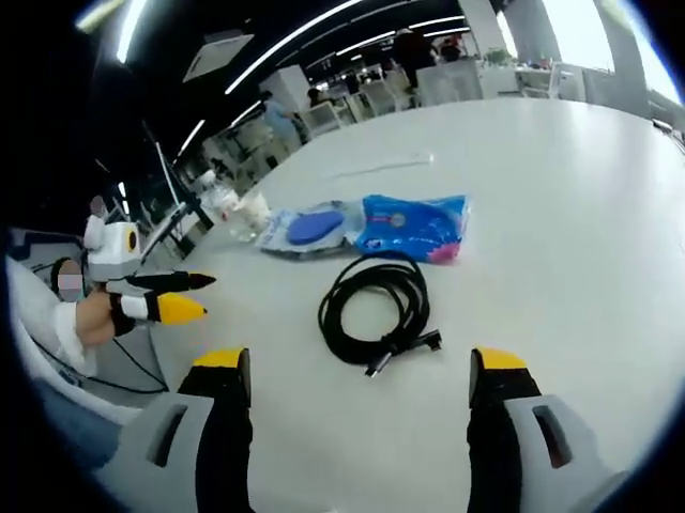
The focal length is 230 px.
**Question:** Which one is less deep in the scene, the surface at (396, 262) or the surface at (545, 259)?
**Answer:** The surface at (545, 259)

**Question:** In this picture, how far from the camera is the surface at (333, 331)? Roughly is fine.
**Answer:** 205 millimeters

**Question:** Looking at this photo, what's the depth of the surface at (420, 91)? Roughly is fine.
**Answer:** 1241 millimeters

